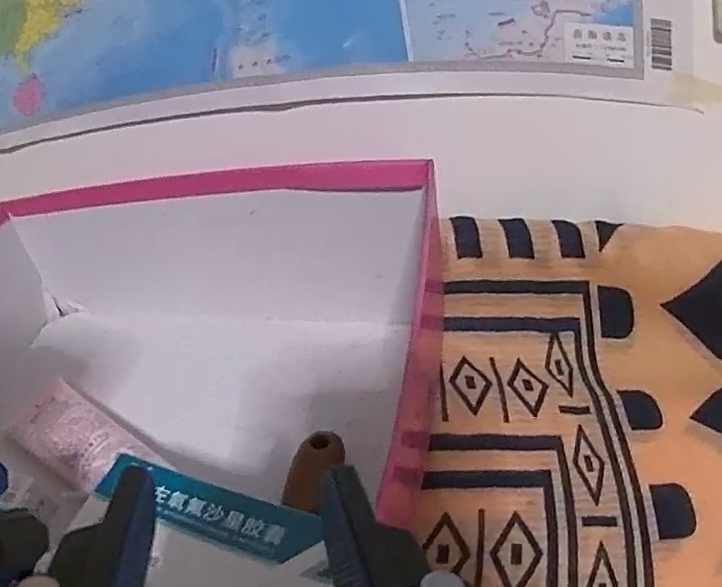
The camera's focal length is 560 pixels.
What's the z-distance of point (x=603, y=571) from the camera (mm)? Reply in plain English.
Answer: Seen from the camera, point (x=603, y=571) lies at a depth of 205 mm.
Check whether the distance from the camera to point (x=670, y=115) exceeds 400 mm.
Answer: No.
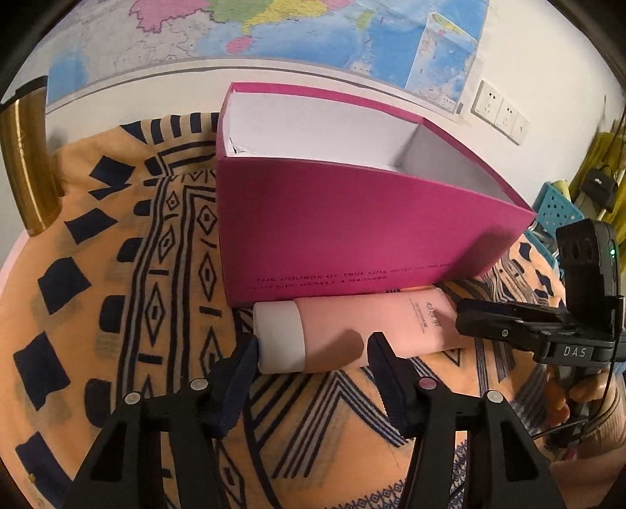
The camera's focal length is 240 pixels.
What's the z-distance of point (x=224, y=151) from the camera (mm)? Reply in plain English.
Answer: Seen from the camera, point (x=224, y=151) lies at a depth of 83 mm.
Check whether the distance from the camera to point (x=430, y=91) exceeds 600 mm.
Answer: No.
